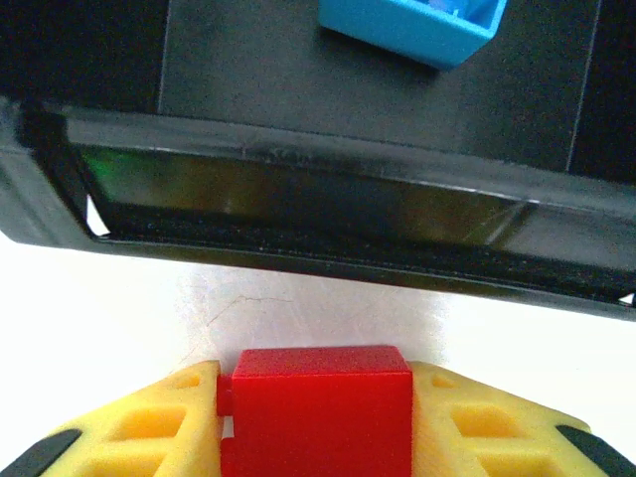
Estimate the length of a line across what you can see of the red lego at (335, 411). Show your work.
True size ≈ 3.4 cm
Endpoints: (218, 411), (410, 411)
Size in the image = 410 - 218 = 192 px
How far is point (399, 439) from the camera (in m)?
0.06
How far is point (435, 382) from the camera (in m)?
0.08
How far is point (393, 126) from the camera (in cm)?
9.0
